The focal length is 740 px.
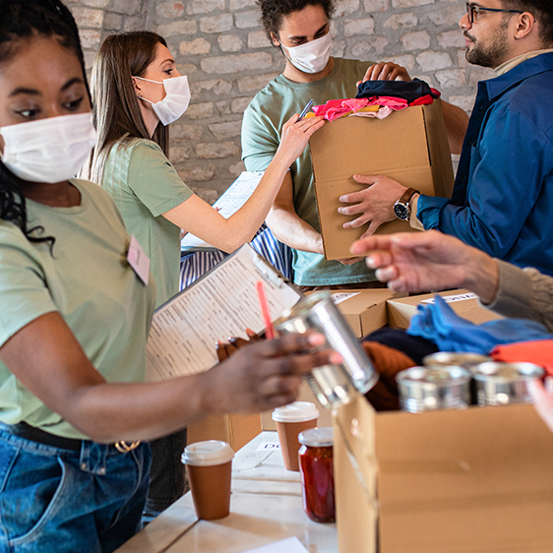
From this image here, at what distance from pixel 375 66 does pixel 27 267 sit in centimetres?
173

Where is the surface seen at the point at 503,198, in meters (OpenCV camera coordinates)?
(0.57, -0.20, 1.89)

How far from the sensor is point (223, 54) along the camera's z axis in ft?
13.6

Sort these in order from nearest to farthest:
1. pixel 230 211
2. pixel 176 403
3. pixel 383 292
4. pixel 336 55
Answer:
pixel 176 403 < pixel 383 292 < pixel 230 211 < pixel 336 55

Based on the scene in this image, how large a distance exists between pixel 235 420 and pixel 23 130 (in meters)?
1.26

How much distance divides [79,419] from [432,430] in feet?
1.48

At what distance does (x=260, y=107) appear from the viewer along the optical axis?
8.69 ft

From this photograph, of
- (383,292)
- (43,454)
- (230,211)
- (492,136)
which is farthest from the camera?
(230,211)

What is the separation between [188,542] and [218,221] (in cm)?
97

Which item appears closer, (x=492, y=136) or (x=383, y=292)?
(x=492, y=136)

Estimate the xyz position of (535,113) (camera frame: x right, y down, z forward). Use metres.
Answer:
(0.65, -0.41, 1.88)

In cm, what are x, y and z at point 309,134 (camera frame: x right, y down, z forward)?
(9, -40, 205)

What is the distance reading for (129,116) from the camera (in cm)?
196

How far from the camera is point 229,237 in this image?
192 centimetres

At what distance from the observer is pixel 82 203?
1176mm

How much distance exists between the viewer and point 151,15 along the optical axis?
4160 mm

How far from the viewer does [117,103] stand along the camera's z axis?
1.96m

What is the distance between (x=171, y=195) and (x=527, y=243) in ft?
3.07

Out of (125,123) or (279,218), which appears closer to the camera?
(125,123)

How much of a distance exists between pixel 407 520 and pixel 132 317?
61cm

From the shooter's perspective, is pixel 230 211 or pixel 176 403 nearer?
pixel 176 403

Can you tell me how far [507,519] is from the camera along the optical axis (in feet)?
2.12

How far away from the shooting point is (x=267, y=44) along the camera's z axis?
4091 mm
